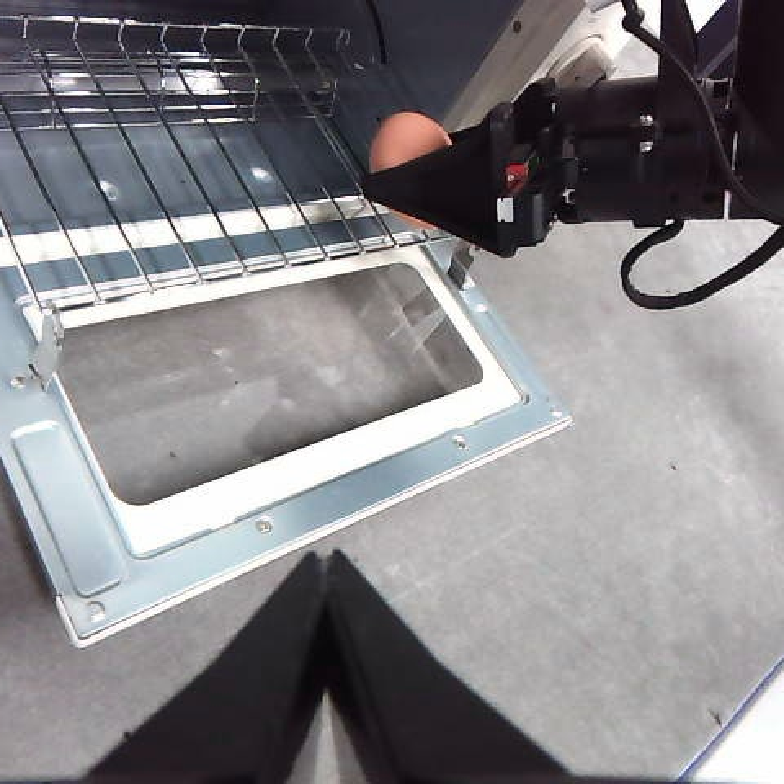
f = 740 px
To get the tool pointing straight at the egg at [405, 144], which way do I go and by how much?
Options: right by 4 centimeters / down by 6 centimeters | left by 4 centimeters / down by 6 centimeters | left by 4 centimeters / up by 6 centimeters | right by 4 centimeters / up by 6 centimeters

right by 4 centimeters / up by 6 centimeters

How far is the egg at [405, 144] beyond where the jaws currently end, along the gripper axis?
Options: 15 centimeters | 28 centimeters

28 centimeters

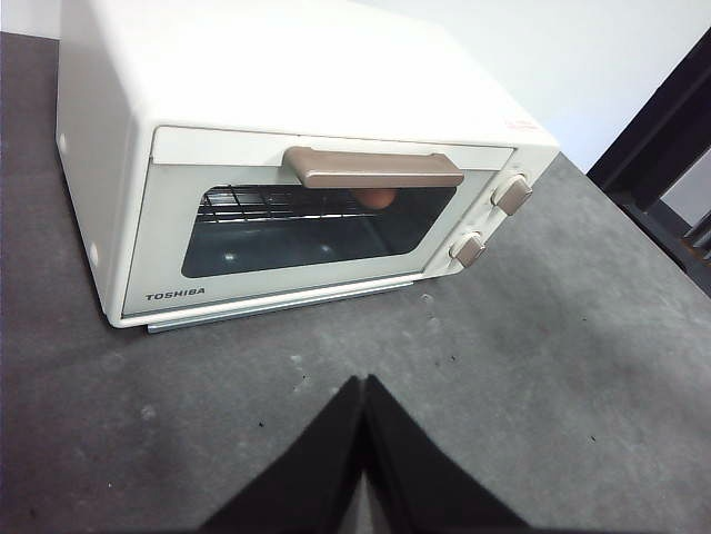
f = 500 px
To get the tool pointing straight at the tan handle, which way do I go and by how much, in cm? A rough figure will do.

Right by 1 centimeter / up by 2 centimeters.

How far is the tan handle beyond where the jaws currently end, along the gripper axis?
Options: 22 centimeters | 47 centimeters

22 centimeters

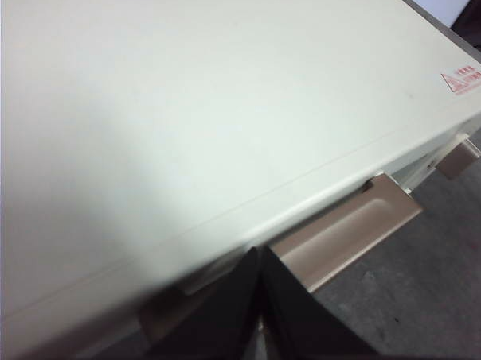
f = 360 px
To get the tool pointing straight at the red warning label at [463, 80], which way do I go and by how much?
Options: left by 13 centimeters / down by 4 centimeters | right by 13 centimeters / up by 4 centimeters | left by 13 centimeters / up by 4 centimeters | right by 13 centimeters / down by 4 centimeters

right by 13 centimeters / up by 4 centimeters

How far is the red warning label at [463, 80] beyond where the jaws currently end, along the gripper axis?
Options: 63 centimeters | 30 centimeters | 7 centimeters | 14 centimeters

14 centimeters

